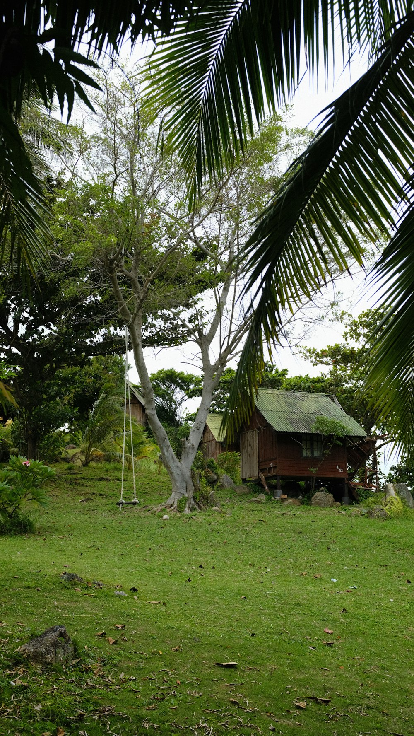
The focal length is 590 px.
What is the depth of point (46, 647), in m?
4.21
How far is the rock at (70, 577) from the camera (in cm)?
665.2
